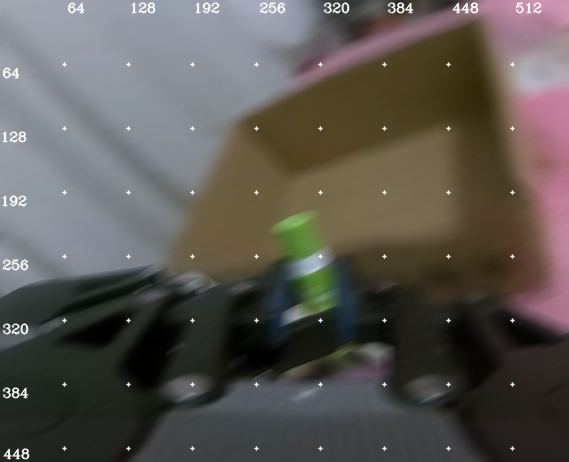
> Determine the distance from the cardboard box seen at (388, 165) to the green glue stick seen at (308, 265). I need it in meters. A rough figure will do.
0.34 m.
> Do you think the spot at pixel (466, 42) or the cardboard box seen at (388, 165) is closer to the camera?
The spot at pixel (466, 42).
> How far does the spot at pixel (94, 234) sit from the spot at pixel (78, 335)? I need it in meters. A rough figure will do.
1.23 m.
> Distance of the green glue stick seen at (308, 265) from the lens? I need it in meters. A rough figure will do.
0.13 m.
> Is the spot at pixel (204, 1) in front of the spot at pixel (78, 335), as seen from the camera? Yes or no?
No.
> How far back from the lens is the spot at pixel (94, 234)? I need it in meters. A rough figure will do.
1.18 m.
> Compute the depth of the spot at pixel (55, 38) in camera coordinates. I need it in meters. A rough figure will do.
1.08 m.
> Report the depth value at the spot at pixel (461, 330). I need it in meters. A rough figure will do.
0.08 m.
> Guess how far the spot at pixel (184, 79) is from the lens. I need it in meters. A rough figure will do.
1.43 m.
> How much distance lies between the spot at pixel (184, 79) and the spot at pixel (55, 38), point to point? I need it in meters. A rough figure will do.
0.52 m.
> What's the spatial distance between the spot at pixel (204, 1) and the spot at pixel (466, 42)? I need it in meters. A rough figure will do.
1.29 m.
